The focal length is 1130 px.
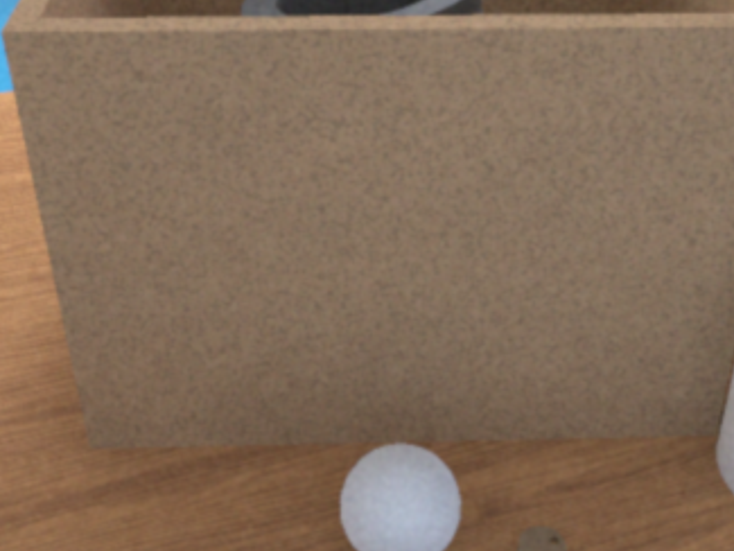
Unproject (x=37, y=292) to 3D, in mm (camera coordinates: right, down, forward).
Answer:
(-184, 9, 645)

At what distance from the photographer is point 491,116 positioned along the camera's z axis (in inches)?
17.26

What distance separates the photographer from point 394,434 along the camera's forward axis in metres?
0.55

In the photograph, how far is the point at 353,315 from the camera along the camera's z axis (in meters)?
0.50

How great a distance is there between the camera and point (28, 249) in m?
0.68

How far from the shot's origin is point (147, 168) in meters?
0.45

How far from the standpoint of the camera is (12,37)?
0.42 m

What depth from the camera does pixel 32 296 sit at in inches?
25.27

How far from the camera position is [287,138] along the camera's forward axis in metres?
0.45

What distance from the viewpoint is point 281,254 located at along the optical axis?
0.48 meters
